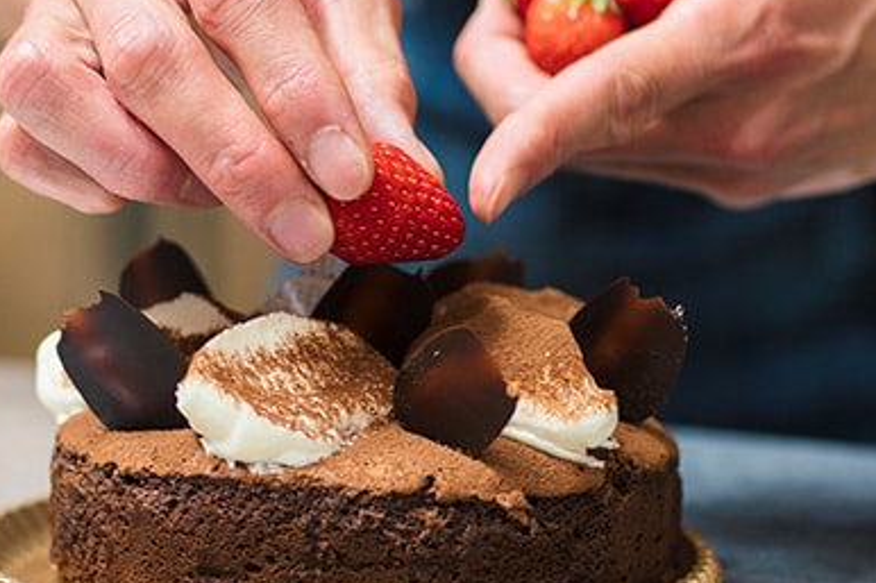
Width across the red strawberry near <396, 214>, please. Measure in millimetres.
Answer:
~33 millimeters
Taking depth into account, what's the distance between the chocolate shard near <123, 366> and the red strawberry near <396, 214>? Measure in millimetres.
Answer:
~85 millimeters
Tell me if the chocolate shard near <123, 366> would slide into a 70 millimeters opening without touching the sides.
Answer:
Yes
distance camera the red strawberry near <396, 214>
Measure in millimetres.
Answer:
~940 millimeters
what is distance of the chocolate cake near <364, 450> to the camera
Measure in millimetres.
Answer:
~922 millimeters
